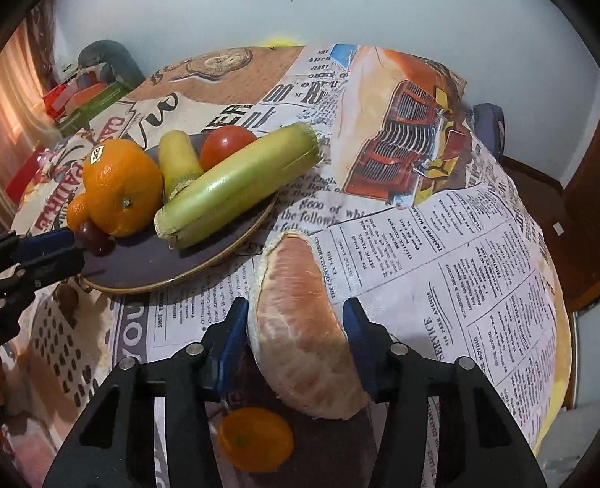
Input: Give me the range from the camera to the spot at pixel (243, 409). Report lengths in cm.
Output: ~8.3 cm
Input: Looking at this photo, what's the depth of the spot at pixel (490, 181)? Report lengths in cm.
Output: ~16.7 cm
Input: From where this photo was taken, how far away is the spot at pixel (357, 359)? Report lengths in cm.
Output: ~8.5 cm
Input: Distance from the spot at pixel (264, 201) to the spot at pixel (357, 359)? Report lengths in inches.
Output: ~4.2 in
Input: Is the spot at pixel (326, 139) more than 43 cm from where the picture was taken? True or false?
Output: false
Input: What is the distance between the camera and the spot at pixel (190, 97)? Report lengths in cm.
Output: ~29.4 cm
